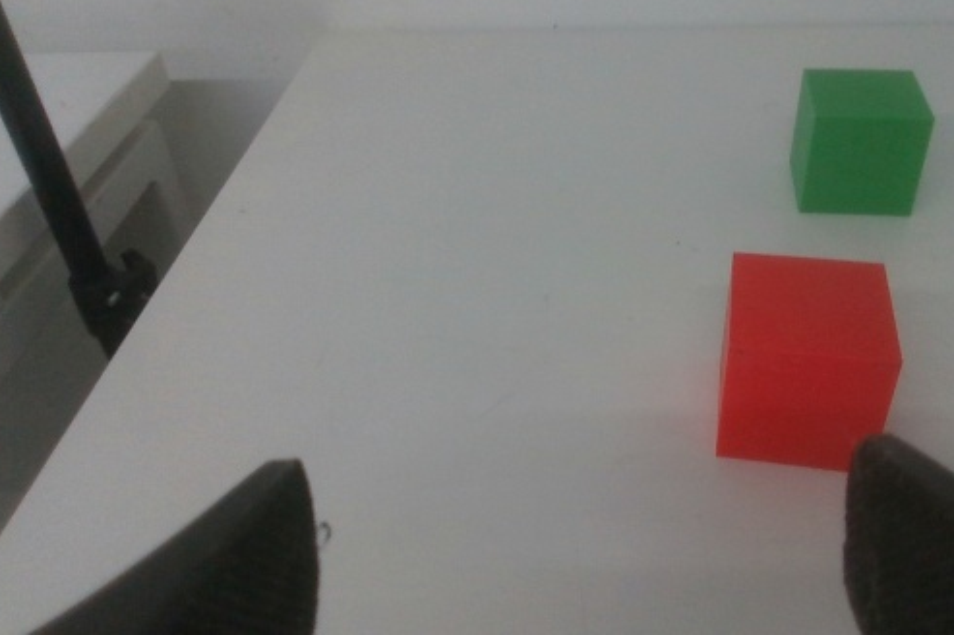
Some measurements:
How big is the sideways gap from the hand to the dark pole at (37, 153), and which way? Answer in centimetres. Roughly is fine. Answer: About 24 centimetres to the left, I think.
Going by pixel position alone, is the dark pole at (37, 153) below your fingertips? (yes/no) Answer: No.
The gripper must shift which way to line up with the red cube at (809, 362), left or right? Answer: Looks like right.
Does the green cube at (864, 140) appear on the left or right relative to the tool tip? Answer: Right, no doubt.
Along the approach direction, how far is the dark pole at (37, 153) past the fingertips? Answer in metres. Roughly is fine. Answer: Close to 0.29 metres.
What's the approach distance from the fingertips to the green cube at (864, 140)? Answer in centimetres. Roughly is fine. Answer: The green cube at (864, 140): 29 centimetres.
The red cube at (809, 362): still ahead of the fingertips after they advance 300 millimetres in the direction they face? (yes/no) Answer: No.
